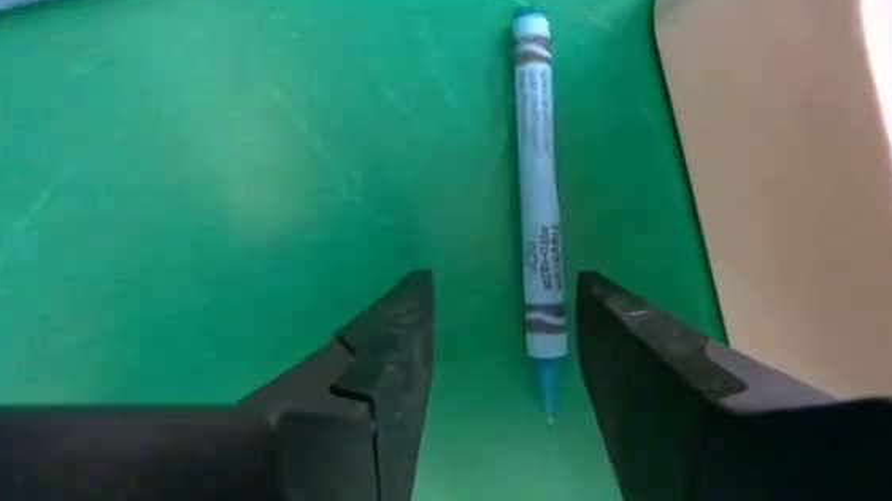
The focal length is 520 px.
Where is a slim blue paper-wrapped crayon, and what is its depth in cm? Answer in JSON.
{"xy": [537, 240], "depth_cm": 11.6}
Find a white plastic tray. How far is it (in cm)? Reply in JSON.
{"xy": [788, 168], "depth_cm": 9.5}
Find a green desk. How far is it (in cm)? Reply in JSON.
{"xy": [202, 200], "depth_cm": 10.7}
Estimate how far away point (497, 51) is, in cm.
12.2
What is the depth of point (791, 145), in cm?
9.3
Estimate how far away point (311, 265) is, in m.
0.11
